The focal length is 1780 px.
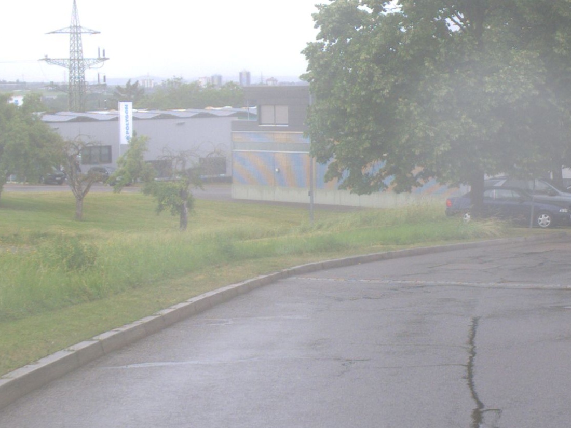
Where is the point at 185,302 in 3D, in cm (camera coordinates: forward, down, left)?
(2124, 105, 120)

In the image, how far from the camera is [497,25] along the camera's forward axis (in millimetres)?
50002

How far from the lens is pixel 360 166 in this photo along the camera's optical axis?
4743 centimetres

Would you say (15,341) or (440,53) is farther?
(440,53)

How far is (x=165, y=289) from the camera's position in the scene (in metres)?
23.4

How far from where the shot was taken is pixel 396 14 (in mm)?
48500

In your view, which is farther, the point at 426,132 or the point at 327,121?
the point at 327,121

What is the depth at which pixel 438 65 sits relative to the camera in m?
48.1

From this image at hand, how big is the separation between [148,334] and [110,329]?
366 millimetres

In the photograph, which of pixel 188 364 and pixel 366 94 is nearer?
pixel 188 364

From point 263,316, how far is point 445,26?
28834 millimetres

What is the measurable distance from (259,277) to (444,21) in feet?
84.4

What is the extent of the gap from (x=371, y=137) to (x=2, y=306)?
103 ft

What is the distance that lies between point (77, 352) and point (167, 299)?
6.42m

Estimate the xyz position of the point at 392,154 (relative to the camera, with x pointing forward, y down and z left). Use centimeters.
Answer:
(4721, -156, -284)

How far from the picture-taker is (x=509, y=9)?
169 feet

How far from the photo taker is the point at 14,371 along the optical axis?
43.2 ft

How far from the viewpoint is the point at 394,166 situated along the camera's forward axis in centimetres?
4739

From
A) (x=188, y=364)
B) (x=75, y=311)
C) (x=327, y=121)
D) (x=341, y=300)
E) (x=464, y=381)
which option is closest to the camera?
(x=464, y=381)

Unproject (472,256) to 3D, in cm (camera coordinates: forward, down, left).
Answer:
(3524, 83, -370)

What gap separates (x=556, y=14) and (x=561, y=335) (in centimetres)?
3378

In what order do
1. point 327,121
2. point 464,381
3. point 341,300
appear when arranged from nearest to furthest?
1. point 464,381
2. point 341,300
3. point 327,121

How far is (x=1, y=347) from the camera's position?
14.8 metres
